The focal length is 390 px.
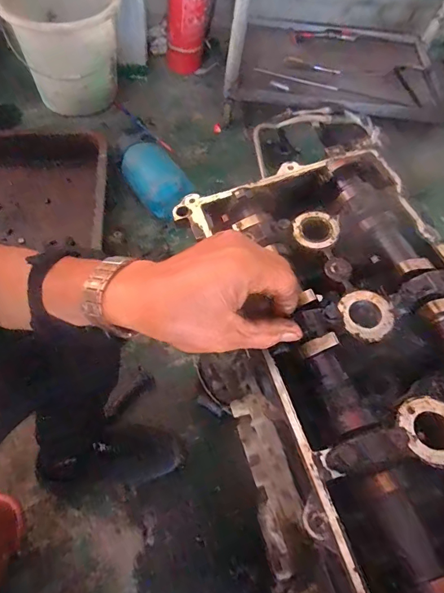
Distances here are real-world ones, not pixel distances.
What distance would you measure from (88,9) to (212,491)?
1.248 metres

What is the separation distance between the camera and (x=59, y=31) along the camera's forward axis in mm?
848

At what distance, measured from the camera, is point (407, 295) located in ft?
0.981

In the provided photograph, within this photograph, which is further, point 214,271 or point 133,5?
point 133,5

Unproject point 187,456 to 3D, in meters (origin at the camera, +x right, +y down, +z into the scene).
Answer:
(-0.069, 0.284, 0.729)

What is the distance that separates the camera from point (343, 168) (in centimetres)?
38.4

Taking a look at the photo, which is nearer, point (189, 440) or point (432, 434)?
point (432, 434)

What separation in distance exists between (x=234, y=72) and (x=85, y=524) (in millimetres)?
1122

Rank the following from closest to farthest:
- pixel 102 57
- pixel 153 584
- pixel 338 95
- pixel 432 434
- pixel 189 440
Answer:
pixel 432 434
pixel 153 584
pixel 189 440
pixel 102 57
pixel 338 95

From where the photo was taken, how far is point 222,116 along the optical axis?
1.153 metres

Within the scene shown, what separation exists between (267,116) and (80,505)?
3.545ft

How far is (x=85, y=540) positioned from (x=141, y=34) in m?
1.273

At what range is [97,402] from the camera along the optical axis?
2.415 feet

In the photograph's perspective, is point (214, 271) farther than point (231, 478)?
No

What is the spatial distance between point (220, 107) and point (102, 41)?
0.388 meters

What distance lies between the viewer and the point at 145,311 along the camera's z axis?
0.256 m

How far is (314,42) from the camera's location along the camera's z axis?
123.9 centimetres

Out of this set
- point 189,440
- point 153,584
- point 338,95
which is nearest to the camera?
point 153,584

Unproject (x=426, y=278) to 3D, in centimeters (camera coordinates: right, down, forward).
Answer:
(14.5, -1.6, 29.7)

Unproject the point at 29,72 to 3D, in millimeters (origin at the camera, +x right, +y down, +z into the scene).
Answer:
(-531, -618, 950)

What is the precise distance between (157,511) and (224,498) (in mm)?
115

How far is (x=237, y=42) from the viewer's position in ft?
3.226

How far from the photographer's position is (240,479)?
0.703 meters
